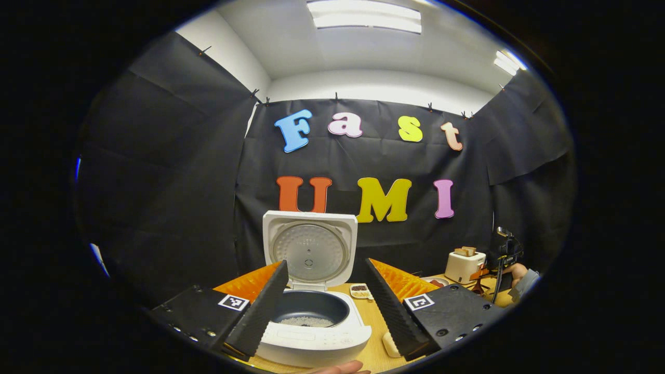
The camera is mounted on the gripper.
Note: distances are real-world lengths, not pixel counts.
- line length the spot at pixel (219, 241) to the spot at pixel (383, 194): 98.8 centimetres
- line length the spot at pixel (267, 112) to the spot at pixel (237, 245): 106.6 centimetres
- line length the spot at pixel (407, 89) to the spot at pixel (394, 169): 108.0 centimetres
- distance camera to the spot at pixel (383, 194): 91.8 centimetres
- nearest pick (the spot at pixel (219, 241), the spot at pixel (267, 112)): The spot at pixel (219, 241)
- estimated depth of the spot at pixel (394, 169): 93.2 centimetres
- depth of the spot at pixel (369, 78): 143.2 centimetres
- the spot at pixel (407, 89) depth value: 122.2 centimetres
